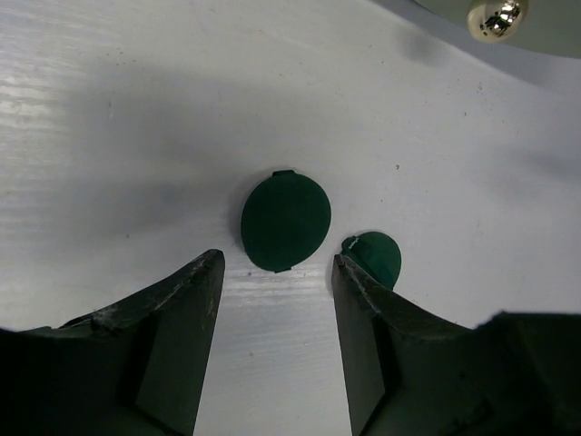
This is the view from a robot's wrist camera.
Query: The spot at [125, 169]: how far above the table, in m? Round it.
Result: 0.00
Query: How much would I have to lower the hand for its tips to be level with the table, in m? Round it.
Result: 0.04
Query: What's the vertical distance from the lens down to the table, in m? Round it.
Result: 0.17
